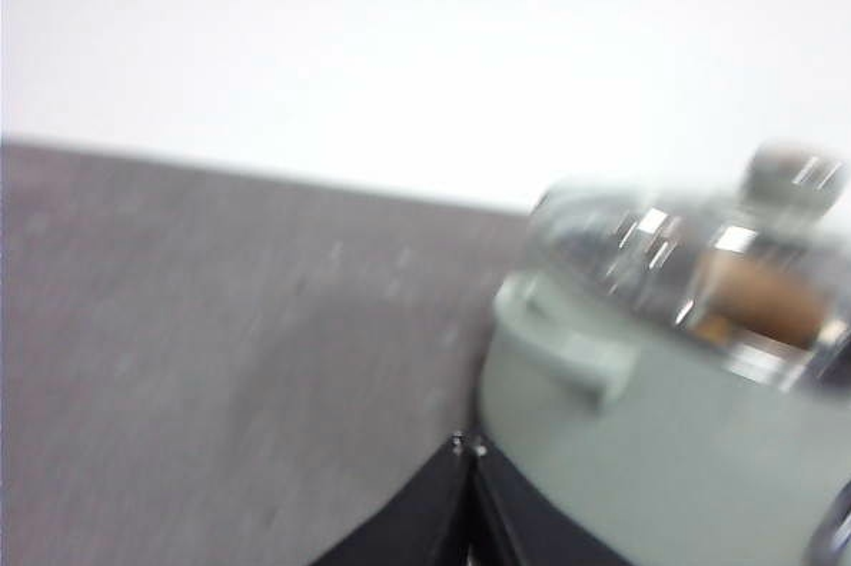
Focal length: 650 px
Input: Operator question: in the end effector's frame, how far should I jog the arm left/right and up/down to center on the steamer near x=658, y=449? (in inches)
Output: right: 3.1; down: 2.8
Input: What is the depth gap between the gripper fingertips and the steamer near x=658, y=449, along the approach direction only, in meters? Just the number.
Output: 0.117
